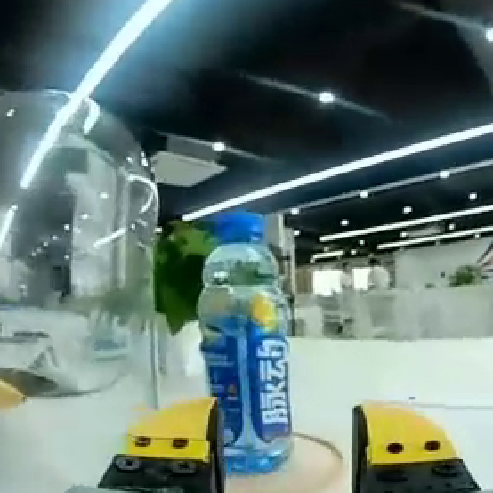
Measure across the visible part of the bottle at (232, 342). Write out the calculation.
True span ≈ 6.3 cm
Edge pixels: (202, 344), (286, 341)
Span in pixels = √((286 − 202)² + (344 − 341)²) = 84 px
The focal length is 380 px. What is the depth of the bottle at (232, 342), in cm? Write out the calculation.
Depth = focal length × true span / span in pixels = 380 × 6.3 / 84 = 28.5 cm
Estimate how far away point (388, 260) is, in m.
5.17
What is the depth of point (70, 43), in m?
2.36
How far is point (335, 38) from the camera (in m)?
2.71
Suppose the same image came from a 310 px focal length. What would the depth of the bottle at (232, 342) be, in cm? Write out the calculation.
Depth = focal length × true span / span in pixels = 310 × 6.3 / 84 = 23.2 cm
